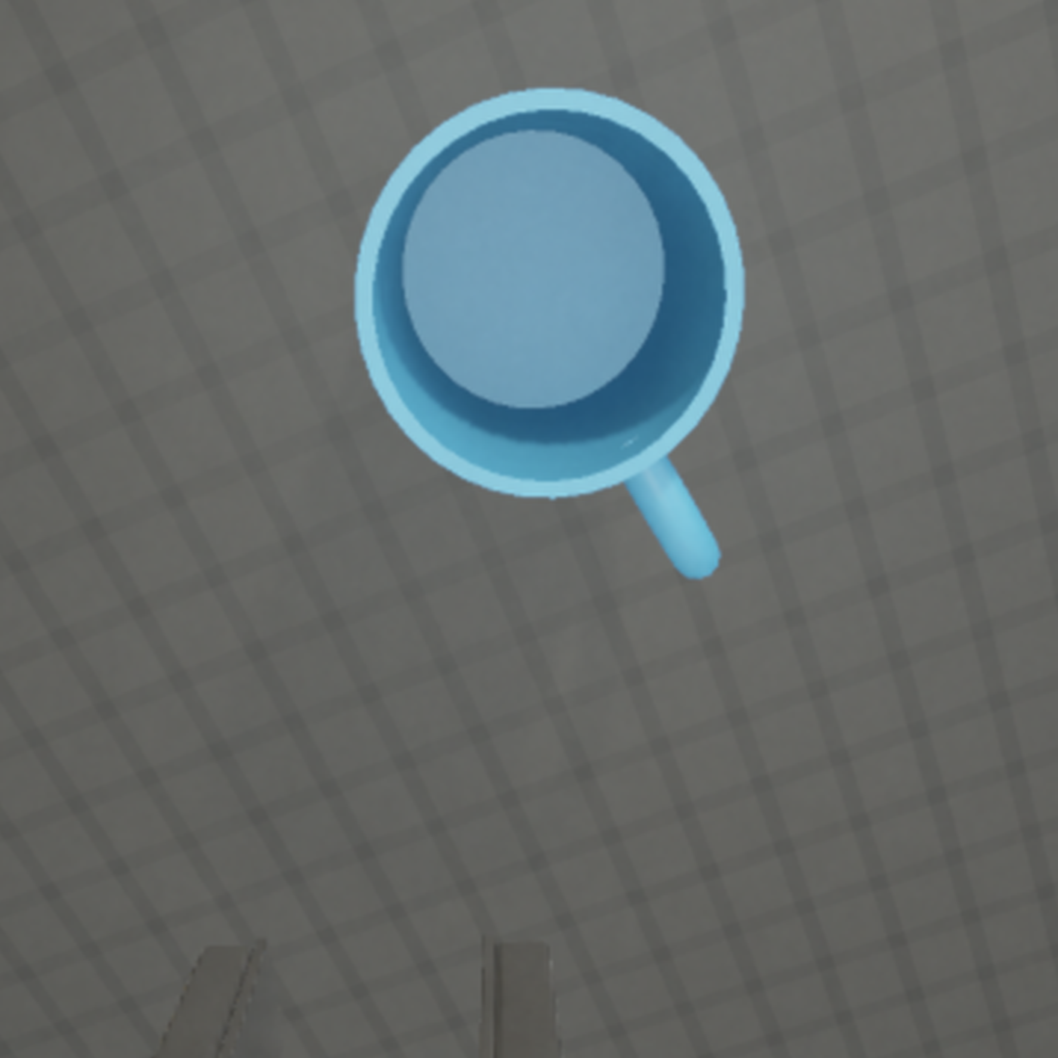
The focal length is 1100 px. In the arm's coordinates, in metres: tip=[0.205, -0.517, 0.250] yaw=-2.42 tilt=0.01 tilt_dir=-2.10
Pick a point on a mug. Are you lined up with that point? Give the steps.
Mug: at (554, 302)
Going straight down, the gripper lands at: (437, 562)
Error right in the image ~ 0.030 m
Error up in the image ~ 0.066 m
Image right, in the arm's axes = (cos(yaw), sin(yaw)) = (cos(-2.42), sin(-2.42)) = (-0.751, -0.661)
Image up, in the arm's axes = (-sin(yaw), cos(yaw)) = (0.661, -0.751)
Move = error right * image right + error up * image up = 0.030 * (-0.751, -0.661) + 0.066 * (0.661, -0.751) = (0.021, -0.069) m
Target = tip + move = (0.205, -0.517) + (0.021, -0.069) = (0.226, -0.586) m
Distance to move = sqrt(0.021**2 + (-0.069)**2) = 0.072 m
Lined up (within 0.02 m)? 0.072 >= 0.02, so no
